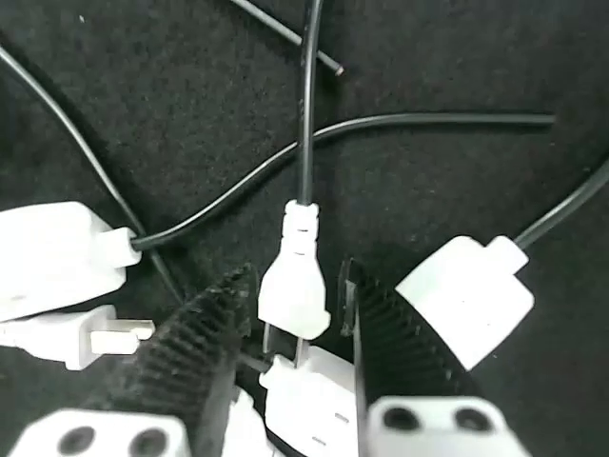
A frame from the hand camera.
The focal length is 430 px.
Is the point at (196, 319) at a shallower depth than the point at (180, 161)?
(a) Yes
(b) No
a
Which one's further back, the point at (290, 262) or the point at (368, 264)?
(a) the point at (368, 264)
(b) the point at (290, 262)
a
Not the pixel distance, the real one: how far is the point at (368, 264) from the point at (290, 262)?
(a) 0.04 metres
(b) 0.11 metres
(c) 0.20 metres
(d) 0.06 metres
a
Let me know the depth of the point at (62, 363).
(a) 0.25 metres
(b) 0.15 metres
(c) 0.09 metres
b
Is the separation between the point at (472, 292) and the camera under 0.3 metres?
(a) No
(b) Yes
b
